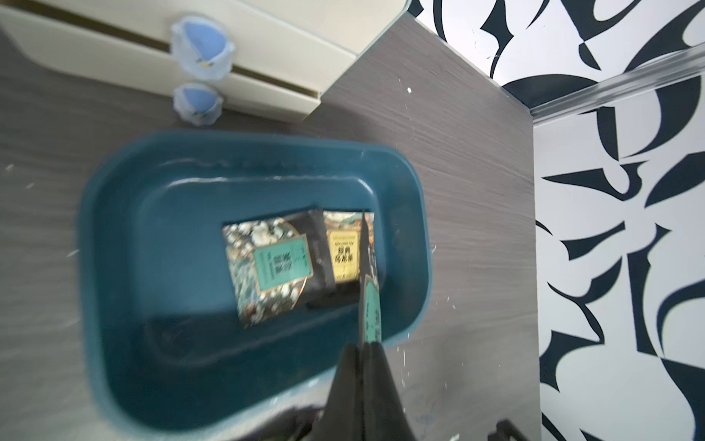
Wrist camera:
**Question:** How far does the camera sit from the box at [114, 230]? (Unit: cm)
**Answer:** Approximately 15.9 centimetres.

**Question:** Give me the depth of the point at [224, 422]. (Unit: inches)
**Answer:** Approximately 6.0 inches.

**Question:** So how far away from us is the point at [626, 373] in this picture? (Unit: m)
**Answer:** Approximately 0.470 metres.

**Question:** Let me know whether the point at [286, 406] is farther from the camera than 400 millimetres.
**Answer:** No.

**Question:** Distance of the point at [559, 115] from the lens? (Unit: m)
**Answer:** Approximately 0.581 metres.

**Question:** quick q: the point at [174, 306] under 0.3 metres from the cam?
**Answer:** Yes.

